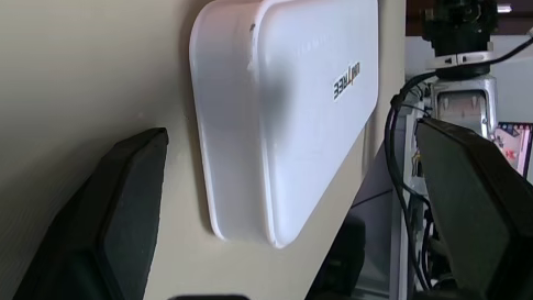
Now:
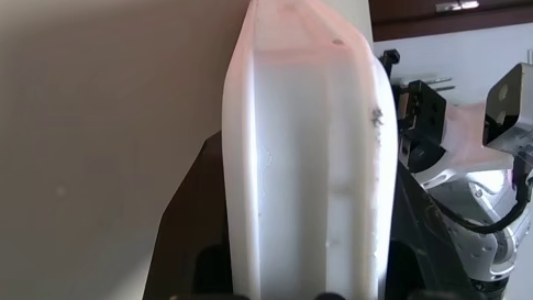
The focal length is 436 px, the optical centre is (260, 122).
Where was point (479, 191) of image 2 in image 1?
hidden
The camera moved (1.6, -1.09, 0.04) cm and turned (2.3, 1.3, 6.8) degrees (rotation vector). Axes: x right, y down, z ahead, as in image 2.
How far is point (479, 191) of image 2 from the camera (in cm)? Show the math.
Match in image 1: hidden, so can't triangulate
Estimated depth ≈ 32.0 cm
